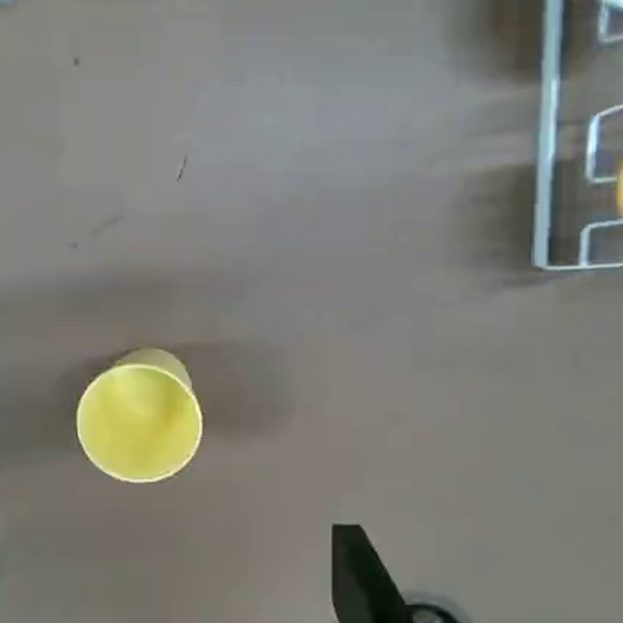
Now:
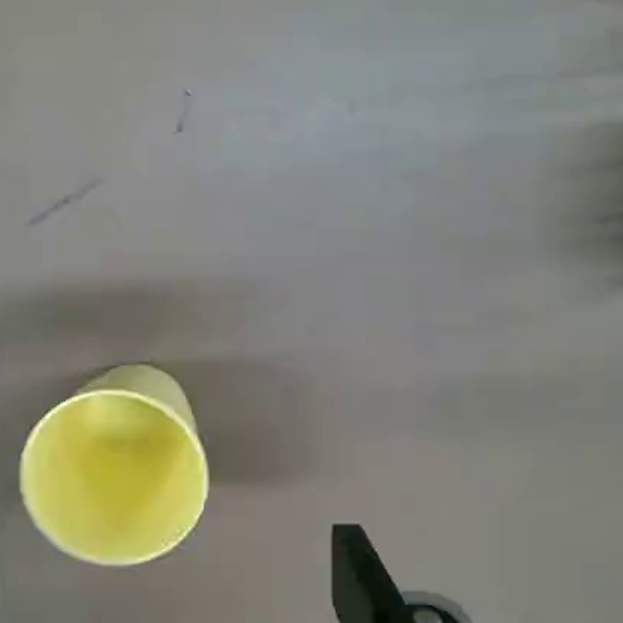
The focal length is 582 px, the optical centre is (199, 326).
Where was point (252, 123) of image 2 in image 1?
[233, 172]
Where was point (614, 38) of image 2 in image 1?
[490, 111]
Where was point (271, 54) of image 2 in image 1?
[246, 123]
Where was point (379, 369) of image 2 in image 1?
[328, 348]
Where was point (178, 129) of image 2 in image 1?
[180, 176]
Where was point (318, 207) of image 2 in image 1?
[281, 232]
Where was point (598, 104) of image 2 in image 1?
[481, 157]
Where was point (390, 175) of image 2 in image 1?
[333, 209]
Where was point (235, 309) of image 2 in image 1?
[222, 305]
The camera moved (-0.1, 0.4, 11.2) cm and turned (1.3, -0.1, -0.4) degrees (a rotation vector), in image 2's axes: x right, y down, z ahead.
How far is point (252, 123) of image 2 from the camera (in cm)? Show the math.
Match in image 1: (233, 172)
Lens distortion: small
Without the rotation = (233, 172) rotated by (-1.3, 0.1, 0.4) degrees = (235, 186)
Shift in y = 186 - 123 = 63 px
Pixels from centre = 186 - 326 = -140 px
Depth = (focal length * move down - pixels from centre * move ahead) / shift = (582 * 0.4 - (-140) * 11.2) / 63 = (232.8 - (-1568)) / 63 = 1800.8 / 63 = 28.6 cm
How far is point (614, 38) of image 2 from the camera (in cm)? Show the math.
Match in image 1: (490, 111)
Lens distortion: small
Without the rotation = (490, 111) rotated by (-1.3, 0.1, 0.4) degrees = (490, 128)
Shift in x = 490 - 614 = -124 px
Pixels from centre = 490 - 199 = 291 px
Depth = (focal length * move right - pixels from centre * move ahead) / shift = (582 * (-0.1) - 291 * 11.2) / (-124) = (-58.2 - 3259.2) / (-124) = -3317.4 / (-124) = 26.8 cm
